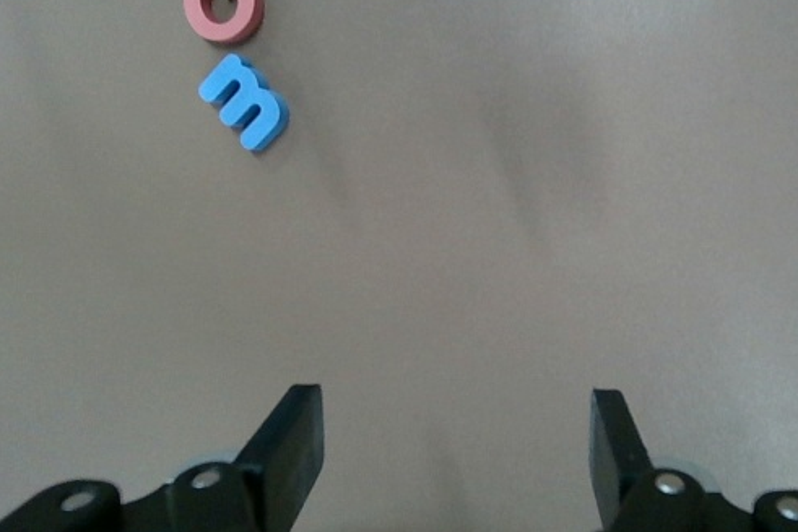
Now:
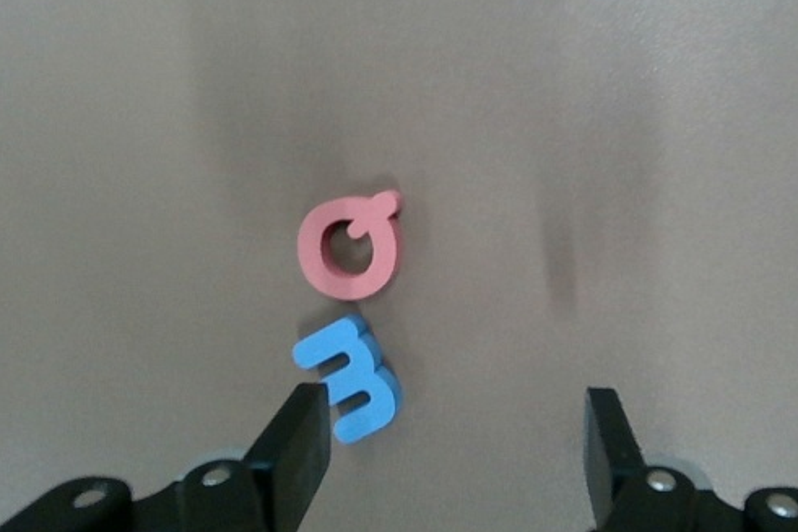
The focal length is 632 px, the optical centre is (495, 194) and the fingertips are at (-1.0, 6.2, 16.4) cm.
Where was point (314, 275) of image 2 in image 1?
[200, 25]
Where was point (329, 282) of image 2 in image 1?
[210, 28]
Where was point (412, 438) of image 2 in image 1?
[303, 137]
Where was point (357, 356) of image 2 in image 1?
[245, 80]
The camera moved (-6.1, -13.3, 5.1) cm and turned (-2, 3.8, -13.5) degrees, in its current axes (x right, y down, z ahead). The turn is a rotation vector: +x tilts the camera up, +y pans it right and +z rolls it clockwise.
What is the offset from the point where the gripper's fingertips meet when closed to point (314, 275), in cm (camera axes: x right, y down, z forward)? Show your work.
Match in image 1: (200, 25)
Lens distortion: small
Without the rotation = (200, 25) rotated by (2, -3.8, 13.5) degrees = (197, -77)
Parallax in y = -77 - 275 = -352 px
Pixels from centre = -77 - 194 = -271 px
Depth = (focal length * move down - pixels from centre * move ahead) / parallax = (632 * (-13.3) - (-271) * 5.1) / (-352) = (-8405.6 - (-1382.1)) / (-352) = -7023.5 / (-352) = 20.0 cm
Right of the camera = (x - centre x) * depth / focal length = (314 - 495) * 20.0 / 632 = -5.7 cm
Down from the camera = (y - centre y) * depth / focal length = (275 - 194) * 20.0 / 632 = 2.6 cm
Offset = (right, down, depth) - fingertips = (-5.7, 2.6, 20.0) - (-1.0, 6.2, 16.4) = (-4.7, -3.6, 3.6) cm
Between the fingers? no
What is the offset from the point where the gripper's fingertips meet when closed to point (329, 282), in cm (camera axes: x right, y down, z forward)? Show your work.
Match in image 1: (210, 28)
Lens distortion: small
Without the rotation = (210, 28) rotated by (2, -3.8, 13.5) degrees = (207, -71)
Parallax in y = -71 - 282 = -353 px
Pixels from centre = -71 - 194 = -265 px
Depth = (focal length * move down - pixels from centre * move ahead) / parallax = (632 * (-13.3) - (-265) * 5.1) / (-353) = (-8405.6 - (-1351.5)) / (-353) = -7054.1 / (-353) = 20.0 cm
Right of the camera = (x - centre x) * depth / focal length = (329 - 495) * 20.0 / 632 = -5.3 cm
Down from the camera = (y - centre y) * depth / focal length = (282 - 194) * 20.0 / 632 = 2.8 cm
Offset = (right, down, depth) - fingertips = (-5.3, 2.8, 20.0) - (-1.0, 6.2, 16.4) = (-4.3, -3.4, 3.6) cm
Between the fingers? no
